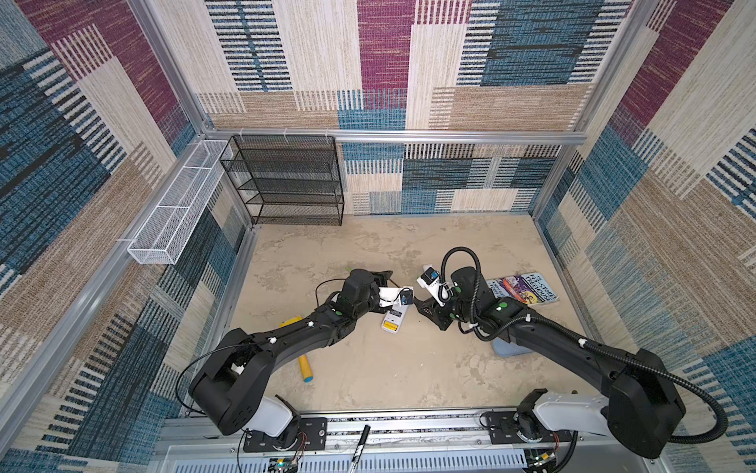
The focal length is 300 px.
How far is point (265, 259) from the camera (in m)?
1.122
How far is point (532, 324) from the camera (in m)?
0.551
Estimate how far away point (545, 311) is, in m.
0.960
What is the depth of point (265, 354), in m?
0.459
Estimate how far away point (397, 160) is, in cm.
108.2
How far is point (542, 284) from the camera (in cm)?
99.6
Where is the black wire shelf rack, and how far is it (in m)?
(280, 180), 1.130 m
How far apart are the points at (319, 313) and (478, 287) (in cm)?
34.3
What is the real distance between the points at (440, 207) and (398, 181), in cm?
22.8
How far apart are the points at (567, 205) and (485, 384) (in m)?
0.693
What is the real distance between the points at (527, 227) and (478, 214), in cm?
19.6
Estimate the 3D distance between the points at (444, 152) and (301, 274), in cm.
66.7
